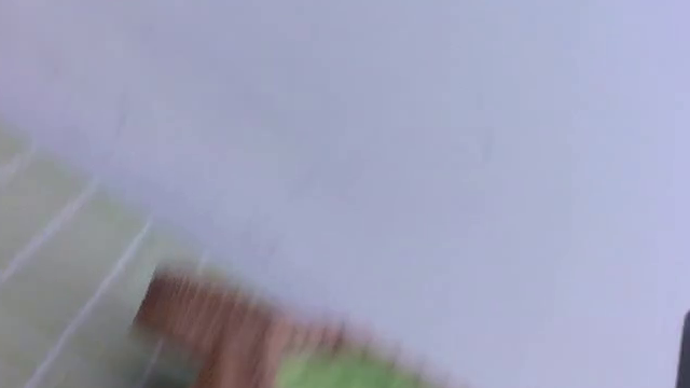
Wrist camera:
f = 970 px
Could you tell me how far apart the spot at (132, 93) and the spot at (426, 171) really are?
Roughly 20.6 cm.
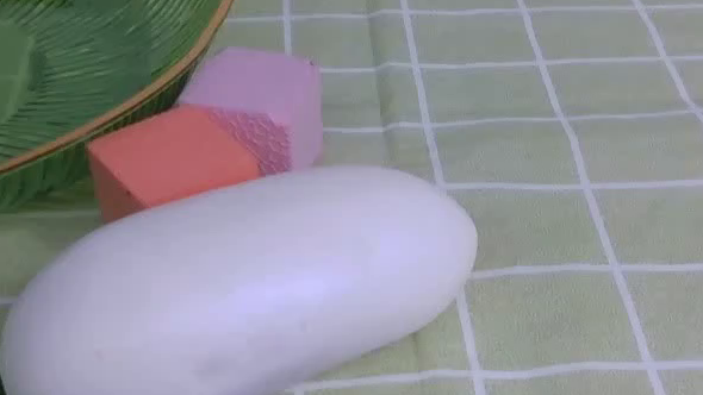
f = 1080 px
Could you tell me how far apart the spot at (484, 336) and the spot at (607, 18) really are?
Roughly 18.6 cm.
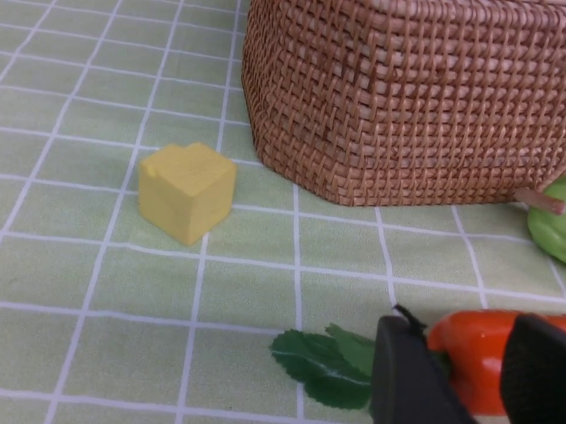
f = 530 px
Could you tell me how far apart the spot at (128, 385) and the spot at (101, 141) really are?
Roughly 15.4 cm.
